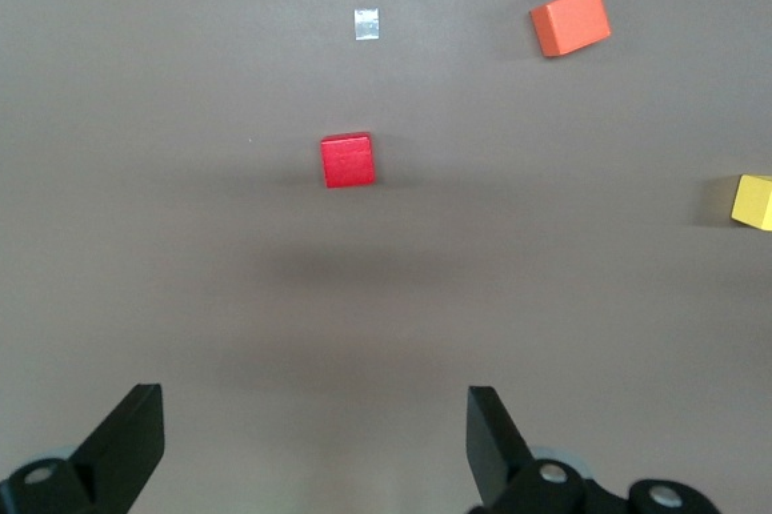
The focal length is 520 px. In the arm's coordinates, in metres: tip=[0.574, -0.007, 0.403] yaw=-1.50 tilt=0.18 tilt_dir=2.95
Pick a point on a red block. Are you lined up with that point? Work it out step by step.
Red block: at (347, 153)
Going straight down, the gripper lands at: (355, 170)
Gap right in the image ≈ -0.008 m
Gap up in the image ≈ 0.018 m
Image right, in the arm's axes = (cos(yaw), sin(yaw)) = (cos(-1.50), sin(-1.50)) = (0.071, -0.997)
Image up, in the arm's axes = (-sin(yaw), cos(yaw)) = (0.997, 0.071)
Move = gap right · image right + gap up · image up = -0.008 · (0.071, -0.997) + 0.018 · (0.997, 0.071) = (0.017, 0.009) m
New position = tip + move = (0.574, -0.007) + (0.017, 0.009) = (0.591, 0.002) m
Distance to move = √(0.017² + 0.009²) = 0.019 m
Lined up (within 0.02 m)? 0.019 < 0.02, so yes
